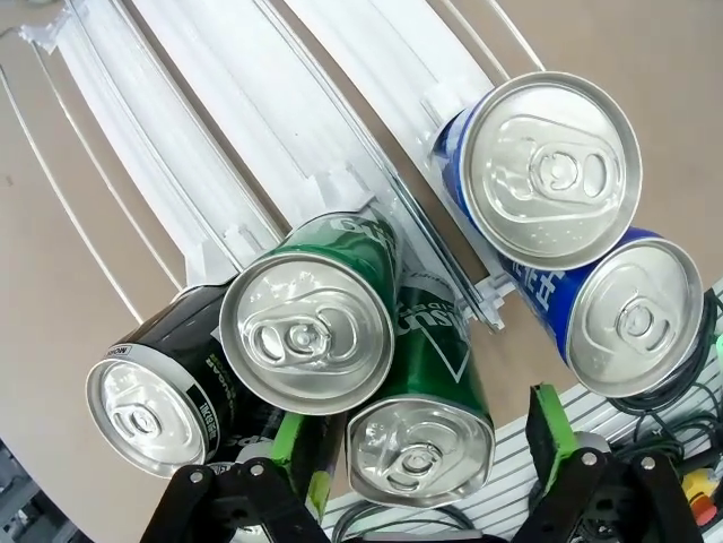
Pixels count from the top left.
The point at (53, 344) has a depth from the camera of 31.4 centimetres.
The distance from the camera to the point at (25, 421) exceeds that to the point at (559, 251) by 26.9 centimetres.
The z-distance from the camera to the point at (106, 431) is 13.3 centimetres.
The range from the camera to the point at (245, 494) is 9.1 centimetres.
